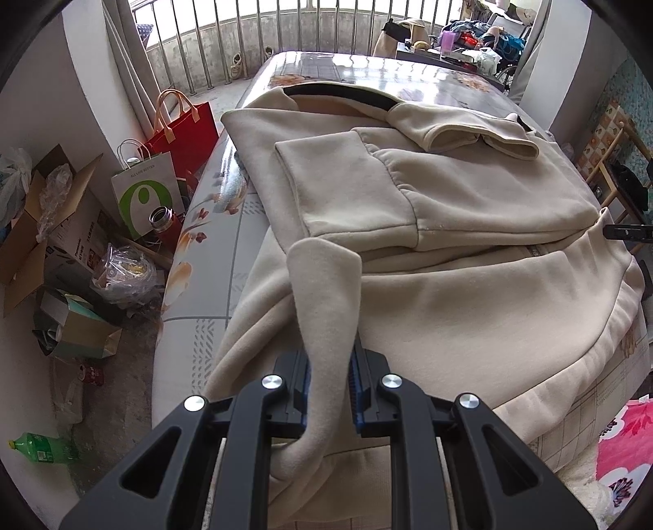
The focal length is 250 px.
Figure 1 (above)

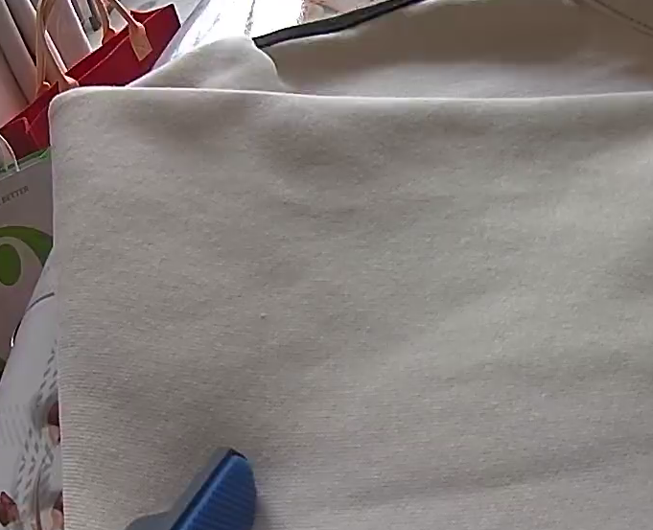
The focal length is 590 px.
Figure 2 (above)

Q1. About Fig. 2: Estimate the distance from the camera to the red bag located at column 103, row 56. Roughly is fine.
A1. It's 35 inches away.

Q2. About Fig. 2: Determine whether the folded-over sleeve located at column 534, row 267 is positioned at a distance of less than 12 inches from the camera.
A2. Yes

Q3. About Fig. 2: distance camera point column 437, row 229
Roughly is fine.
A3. It's 5 inches away.

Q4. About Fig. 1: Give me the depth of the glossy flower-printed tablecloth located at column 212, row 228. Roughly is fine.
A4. Estimated at 7 inches.

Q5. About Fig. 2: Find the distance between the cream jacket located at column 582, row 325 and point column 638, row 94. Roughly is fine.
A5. It comes to 3 inches.

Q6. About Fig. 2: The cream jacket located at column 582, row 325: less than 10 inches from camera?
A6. Yes

